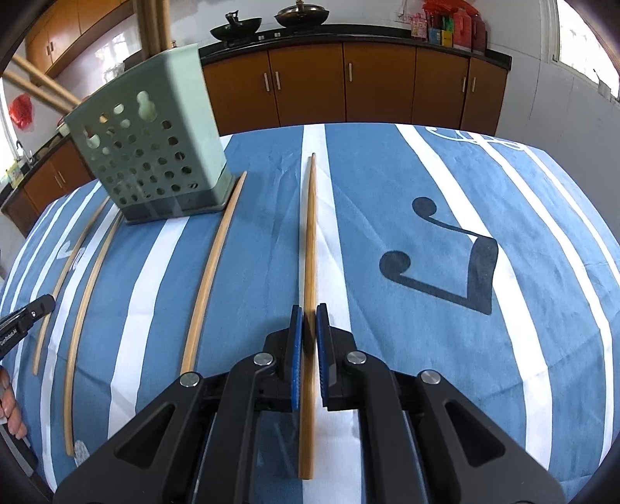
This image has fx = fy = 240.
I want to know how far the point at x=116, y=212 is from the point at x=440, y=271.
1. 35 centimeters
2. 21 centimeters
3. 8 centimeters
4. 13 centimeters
1
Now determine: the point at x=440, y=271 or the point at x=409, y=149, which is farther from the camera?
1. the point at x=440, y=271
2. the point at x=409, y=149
2
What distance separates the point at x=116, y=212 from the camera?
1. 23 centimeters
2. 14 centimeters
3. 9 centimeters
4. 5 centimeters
1
